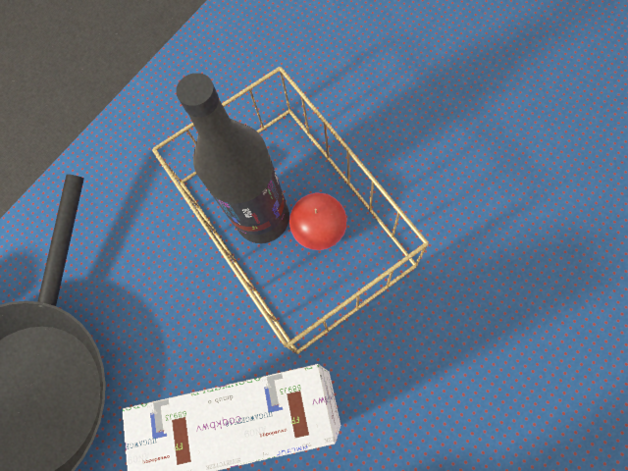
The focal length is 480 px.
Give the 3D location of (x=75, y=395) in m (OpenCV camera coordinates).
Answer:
(-0.301, 0.202, 0.610)

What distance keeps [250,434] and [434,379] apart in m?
0.28

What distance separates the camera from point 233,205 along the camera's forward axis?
52.0cm

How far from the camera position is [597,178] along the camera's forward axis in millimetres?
648

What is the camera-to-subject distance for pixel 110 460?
23.13 inches

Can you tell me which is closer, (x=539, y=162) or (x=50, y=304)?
(x=50, y=304)

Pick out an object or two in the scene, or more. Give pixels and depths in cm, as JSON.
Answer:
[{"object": "box", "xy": [234, 423], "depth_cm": 39.9}, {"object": "bottle", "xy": [234, 164], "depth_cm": 45.7}]

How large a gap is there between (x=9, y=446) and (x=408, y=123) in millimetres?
671

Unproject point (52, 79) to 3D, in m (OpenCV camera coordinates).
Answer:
(-0.838, -0.499, 1.551)

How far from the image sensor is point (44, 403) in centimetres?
61.0

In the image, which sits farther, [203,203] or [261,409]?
[203,203]

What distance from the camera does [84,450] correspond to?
0.55 metres

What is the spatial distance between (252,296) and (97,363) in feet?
0.77

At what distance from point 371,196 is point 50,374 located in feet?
1.54

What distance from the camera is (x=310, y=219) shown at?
59.0 cm

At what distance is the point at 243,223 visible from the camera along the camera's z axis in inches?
22.67

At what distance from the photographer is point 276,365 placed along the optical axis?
606 mm
